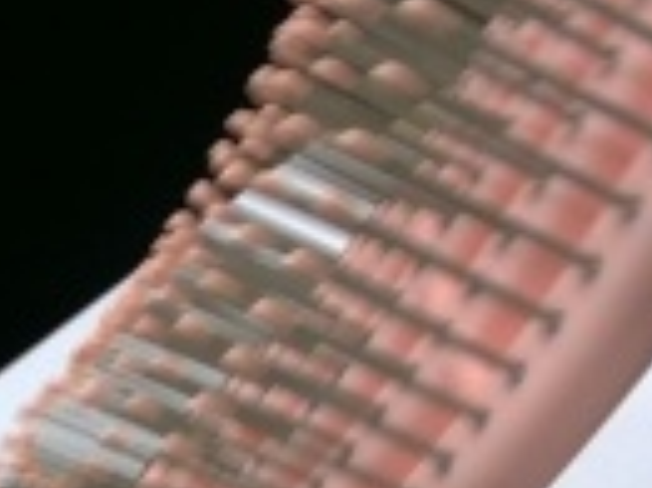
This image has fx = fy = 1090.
<question>If you measured straight from the point at (535, 370) to the point at (77, 67) with a ruler, what would you get (centimetres)? Return JSON.</question>
<answer>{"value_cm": 118.9}</answer>
<question>which one is more distant the point at (82, 136) or the point at (515, 410)
Return JSON.</question>
<answer>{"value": "point at (82, 136)"}</answer>
<question>Is it more than 3 centimetres from the camera to the point at (535, 370)? Return JSON.</question>
<answer>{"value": true}</answer>
<question>What's the difference between how far the point at (52, 126) is and how far the point at (495, 351) is from the camera (centimetres)? Return JSON.</question>
<answer>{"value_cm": 112.1}</answer>
<question>The point at (77, 67) and the point at (604, 390): which of them is farther from the lens? Return JSON.</question>
<answer>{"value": "point at (77, 67)"}</answer>
<question>Give an estimate of the distance between the point at (495, 351) and the point at (515, 410). I need it in centimetres. Return JSON.</question>
<answer>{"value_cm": 0.5}</answer>
<question>How far is the point at (604, 390) to the point at (52, 126) (centimetres)? Return JSON.</question>
<answer>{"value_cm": 118.0}</answer>
